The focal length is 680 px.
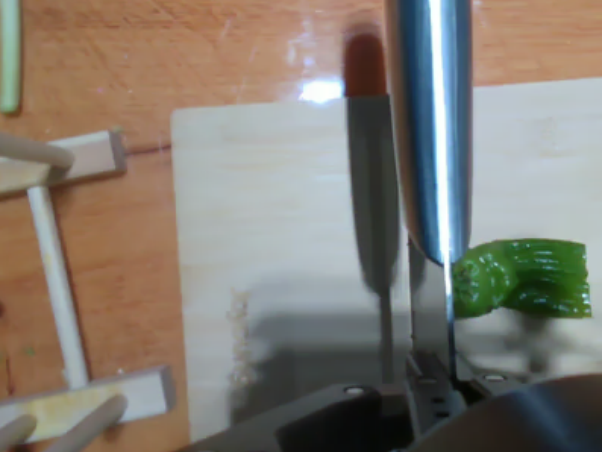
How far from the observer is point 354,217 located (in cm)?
30.2

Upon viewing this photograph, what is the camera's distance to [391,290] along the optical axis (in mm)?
301

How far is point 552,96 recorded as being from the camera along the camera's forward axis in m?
0.304

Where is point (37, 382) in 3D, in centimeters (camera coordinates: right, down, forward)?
(-11.7, 7.0, 31.2)

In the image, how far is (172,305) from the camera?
30.8 cm

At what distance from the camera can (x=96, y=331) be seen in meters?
0.312

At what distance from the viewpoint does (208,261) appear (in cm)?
30.6

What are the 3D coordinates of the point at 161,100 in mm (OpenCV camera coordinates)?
(-63, -57, 312)

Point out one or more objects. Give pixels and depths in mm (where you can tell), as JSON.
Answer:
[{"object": "steel blade", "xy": [428, 102]}, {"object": "small wrinkled bright-green chili pepper", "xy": [526, 276], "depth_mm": 280}]

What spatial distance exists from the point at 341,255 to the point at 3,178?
6.00 inches

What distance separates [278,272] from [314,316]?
0.083 feet

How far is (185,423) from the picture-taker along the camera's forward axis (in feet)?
1.004

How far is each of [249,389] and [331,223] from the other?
3.18 inches

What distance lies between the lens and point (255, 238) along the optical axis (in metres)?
0.304

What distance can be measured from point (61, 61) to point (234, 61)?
0.078 metres
